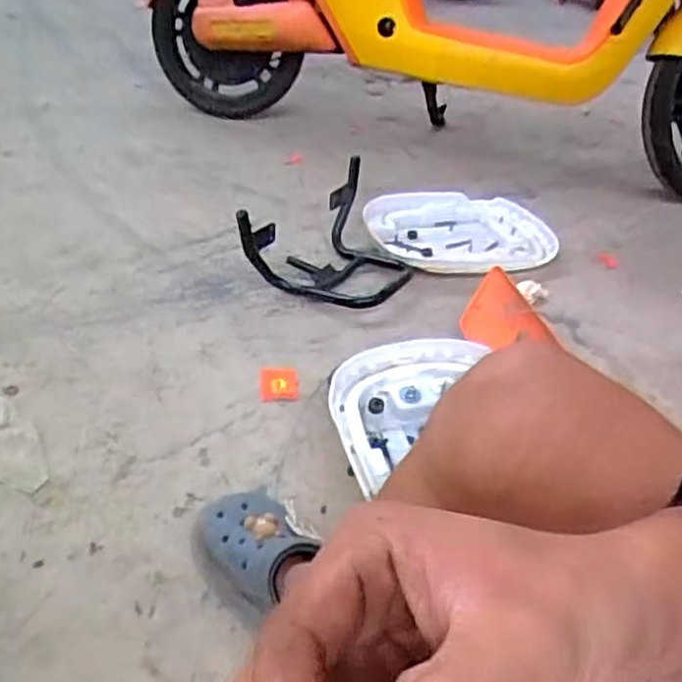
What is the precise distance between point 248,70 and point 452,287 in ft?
2.808

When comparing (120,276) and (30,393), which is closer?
(30,393)

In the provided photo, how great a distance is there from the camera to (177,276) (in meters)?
1.207

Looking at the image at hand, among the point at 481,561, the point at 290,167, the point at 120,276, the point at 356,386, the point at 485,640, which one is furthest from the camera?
the point at 290,167

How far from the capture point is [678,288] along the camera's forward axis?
133.6 centimetres

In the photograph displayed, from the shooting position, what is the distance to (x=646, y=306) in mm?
1276

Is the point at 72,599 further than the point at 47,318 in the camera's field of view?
No

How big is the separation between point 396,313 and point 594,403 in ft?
2.762

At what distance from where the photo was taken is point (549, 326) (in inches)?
46.09

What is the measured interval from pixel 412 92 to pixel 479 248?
38.53 inches

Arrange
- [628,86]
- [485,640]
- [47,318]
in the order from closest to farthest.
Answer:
[485,640], [47,318], [628,86]

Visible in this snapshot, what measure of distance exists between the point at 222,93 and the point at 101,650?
1442mm

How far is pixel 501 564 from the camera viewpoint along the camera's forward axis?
17.7cm

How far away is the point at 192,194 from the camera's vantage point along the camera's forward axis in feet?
4.835

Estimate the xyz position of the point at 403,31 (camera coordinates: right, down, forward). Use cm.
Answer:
(13.8, -68.4, 161.5)

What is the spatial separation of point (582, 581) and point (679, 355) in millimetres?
1116

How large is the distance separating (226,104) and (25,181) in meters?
0.589

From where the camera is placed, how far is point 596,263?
4.530 feet

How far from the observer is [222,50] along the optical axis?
1.690 m

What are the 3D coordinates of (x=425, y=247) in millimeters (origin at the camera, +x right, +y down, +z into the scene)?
(159, -178, 1377)

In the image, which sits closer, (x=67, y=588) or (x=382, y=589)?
(x=382, y=589)

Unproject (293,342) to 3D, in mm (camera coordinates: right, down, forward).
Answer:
(-71, 2, 1086)

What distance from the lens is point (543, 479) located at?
32.6cm
